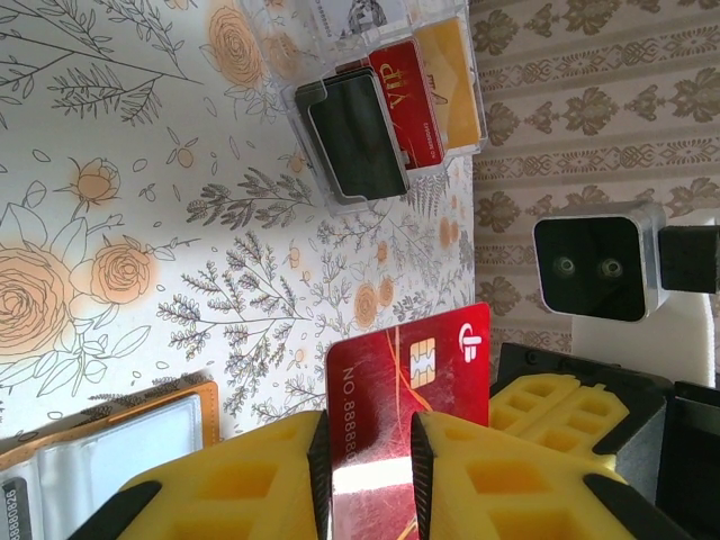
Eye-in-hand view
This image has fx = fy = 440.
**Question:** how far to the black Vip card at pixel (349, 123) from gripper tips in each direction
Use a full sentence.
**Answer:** The black Vip card at pixel (349, 123) is 0.5 in left, 1.3 in up and 9.1 in forward.

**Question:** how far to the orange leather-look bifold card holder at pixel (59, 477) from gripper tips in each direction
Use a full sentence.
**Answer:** The orange leather-look bifold card holder is 4.6 in left, 2.7 in down and 1.7 in forward.

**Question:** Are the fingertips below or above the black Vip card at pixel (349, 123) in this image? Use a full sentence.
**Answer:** In the image, the fingertips are below the black Vip card at pixel (349, 123).

